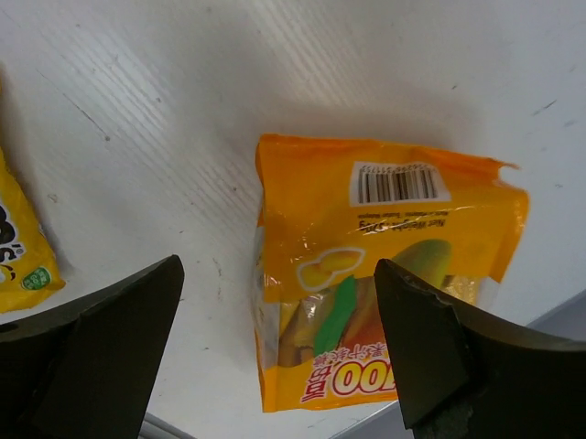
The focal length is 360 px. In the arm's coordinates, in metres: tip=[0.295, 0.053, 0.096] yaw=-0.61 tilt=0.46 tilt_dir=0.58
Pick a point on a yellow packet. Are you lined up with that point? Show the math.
Yellow packet: at (349, 205)
Where the gripper would land: (273, 246)
Gap right in the picture: about 0.038 m
Gap up in the picture: about 0.014 m
Picture right, in the arm's axes = (cos(yaw), sin(yaw)) = (cos(-0.61), sin(-0.61)) = (0.820, -0.573)
Picture up, in the arm's axes = (-sin(yaw), cos(yaw)) = (0.573, 0.820)
Move = gap right * picture right + gap up * picture up = 0.038 * (0.820, -0.573) + 0.014 * (0.573, 0.820) = (0.039, -0.010) m
New position = tip + move = (0.295, 0.053) + (0.039, -0.010) = (0.334, 0.043) m
Length of the move = sqrt(0.039^2 + (-0.010)^2) = 0.040 m
Lined up (within 0.02 m)? 0.040 >= 0.02, so no
